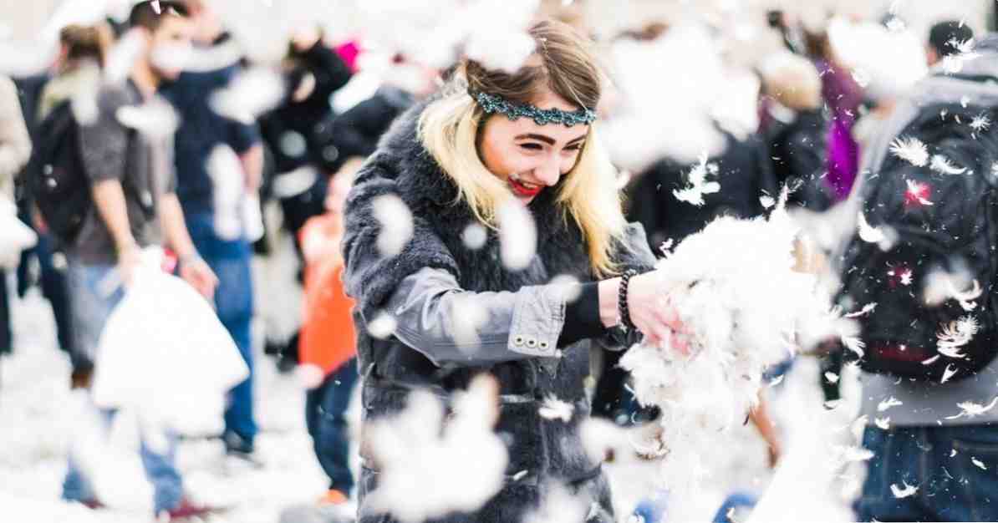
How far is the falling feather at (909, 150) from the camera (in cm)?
542.4
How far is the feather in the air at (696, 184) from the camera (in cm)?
1016.9
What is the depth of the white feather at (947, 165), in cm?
533.8
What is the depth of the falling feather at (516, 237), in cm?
515.0
